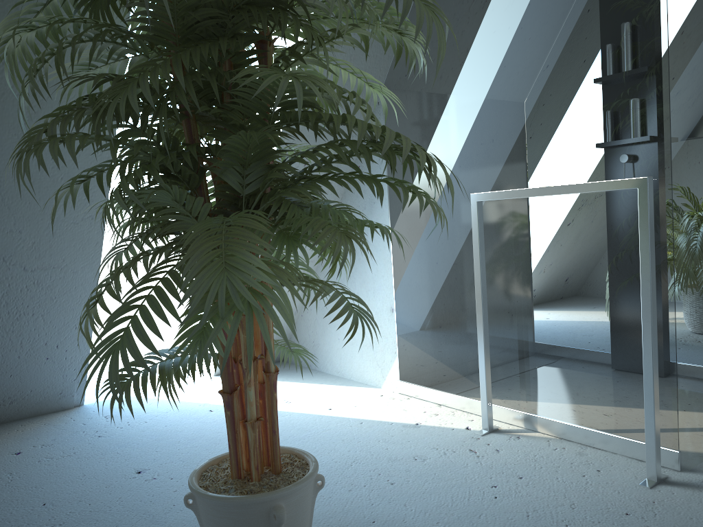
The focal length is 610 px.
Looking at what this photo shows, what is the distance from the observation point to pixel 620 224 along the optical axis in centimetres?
186

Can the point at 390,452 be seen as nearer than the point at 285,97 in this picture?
No

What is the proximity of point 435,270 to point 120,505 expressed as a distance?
4.67 ft

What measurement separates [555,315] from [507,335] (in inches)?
9.0

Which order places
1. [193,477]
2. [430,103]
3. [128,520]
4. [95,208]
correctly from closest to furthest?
1. [193,477]
2. [128,520]
3. [95,208]
4. [430,103]

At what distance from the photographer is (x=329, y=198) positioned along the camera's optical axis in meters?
2.92

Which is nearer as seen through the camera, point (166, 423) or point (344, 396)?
point (166, 423)

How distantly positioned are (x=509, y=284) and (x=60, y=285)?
1.73m

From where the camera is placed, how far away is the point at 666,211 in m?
1.75

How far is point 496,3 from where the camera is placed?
214cm

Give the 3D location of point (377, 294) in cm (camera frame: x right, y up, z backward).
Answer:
(12, -14, -281)

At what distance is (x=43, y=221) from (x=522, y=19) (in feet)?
5.98

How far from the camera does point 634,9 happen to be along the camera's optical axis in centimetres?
176

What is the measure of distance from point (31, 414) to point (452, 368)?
1.89 metres

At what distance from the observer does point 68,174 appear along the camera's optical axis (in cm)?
213

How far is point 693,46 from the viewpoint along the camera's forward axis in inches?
101

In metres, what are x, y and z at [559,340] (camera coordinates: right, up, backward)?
(0.71, -0.26, -2.07)

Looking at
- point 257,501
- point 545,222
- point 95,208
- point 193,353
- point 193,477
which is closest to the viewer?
point 193,353

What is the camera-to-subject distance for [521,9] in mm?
2063

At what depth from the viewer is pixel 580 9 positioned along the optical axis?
74.6 inches

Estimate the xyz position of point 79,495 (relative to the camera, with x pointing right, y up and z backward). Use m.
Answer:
(-0.84, -0.72, -1.88)

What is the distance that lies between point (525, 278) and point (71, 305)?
70.7 inches

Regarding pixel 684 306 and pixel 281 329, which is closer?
pixel 281 329
